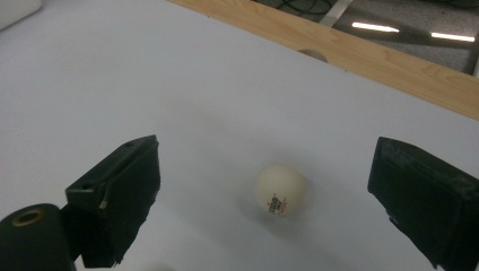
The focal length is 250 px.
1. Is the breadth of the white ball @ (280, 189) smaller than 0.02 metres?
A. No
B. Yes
A
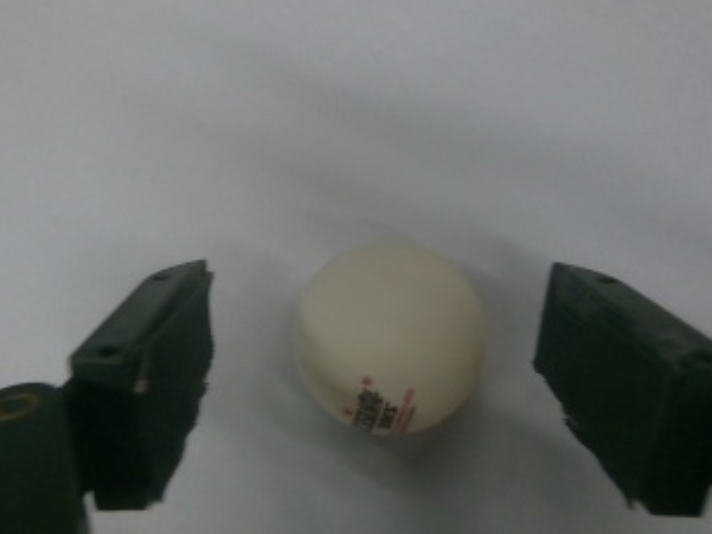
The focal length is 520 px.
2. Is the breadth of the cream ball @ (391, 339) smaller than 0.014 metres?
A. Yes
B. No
B
